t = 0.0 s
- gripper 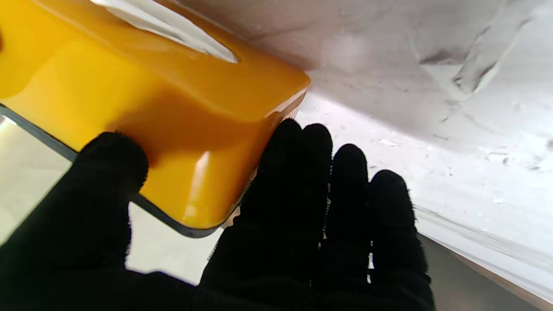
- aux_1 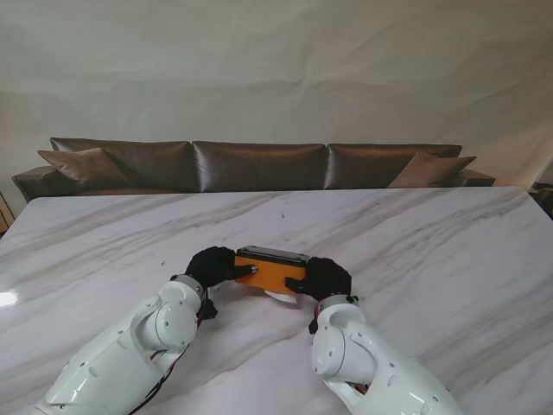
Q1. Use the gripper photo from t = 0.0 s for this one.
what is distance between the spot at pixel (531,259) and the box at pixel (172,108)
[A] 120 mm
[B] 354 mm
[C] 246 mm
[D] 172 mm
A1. [B]

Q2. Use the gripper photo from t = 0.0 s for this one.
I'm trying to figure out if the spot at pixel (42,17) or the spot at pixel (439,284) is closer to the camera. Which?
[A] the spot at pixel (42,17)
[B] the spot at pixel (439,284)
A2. [A]

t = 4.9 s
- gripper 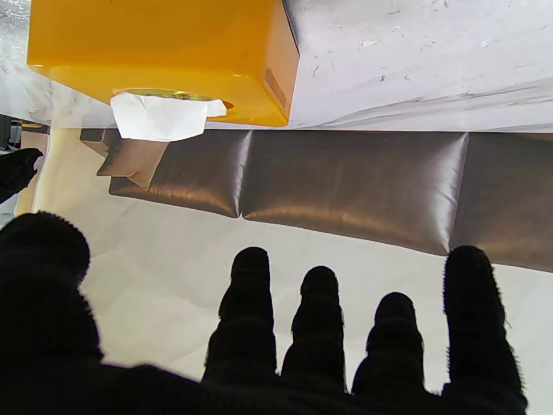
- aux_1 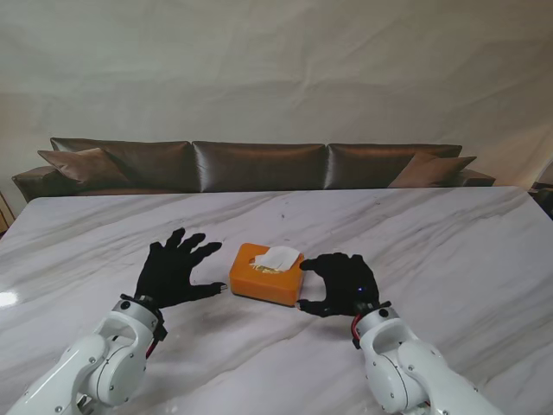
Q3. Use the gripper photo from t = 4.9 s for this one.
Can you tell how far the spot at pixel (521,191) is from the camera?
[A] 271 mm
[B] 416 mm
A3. [B]

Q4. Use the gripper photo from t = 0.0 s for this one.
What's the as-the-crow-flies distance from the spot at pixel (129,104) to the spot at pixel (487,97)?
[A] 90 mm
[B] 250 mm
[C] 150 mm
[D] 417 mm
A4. [C]

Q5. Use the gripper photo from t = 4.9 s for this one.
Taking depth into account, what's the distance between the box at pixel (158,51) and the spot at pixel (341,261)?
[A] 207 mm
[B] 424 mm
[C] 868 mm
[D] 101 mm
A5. [B]

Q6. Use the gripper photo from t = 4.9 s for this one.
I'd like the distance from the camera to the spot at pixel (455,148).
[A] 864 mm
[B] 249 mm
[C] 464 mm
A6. [C]

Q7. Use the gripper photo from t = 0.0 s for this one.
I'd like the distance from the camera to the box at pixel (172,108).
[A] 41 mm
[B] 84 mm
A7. [B]

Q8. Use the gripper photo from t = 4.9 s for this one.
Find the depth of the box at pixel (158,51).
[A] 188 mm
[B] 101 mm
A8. [A]

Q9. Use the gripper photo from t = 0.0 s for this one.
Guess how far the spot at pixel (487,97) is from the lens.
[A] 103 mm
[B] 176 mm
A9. [A]

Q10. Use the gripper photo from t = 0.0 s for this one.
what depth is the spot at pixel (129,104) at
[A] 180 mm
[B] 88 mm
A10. [B]

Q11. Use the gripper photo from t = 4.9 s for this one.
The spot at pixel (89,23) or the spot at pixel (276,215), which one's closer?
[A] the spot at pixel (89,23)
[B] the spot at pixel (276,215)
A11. [A]

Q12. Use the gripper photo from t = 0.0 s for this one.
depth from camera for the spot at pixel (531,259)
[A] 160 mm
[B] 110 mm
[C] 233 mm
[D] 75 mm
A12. [C]

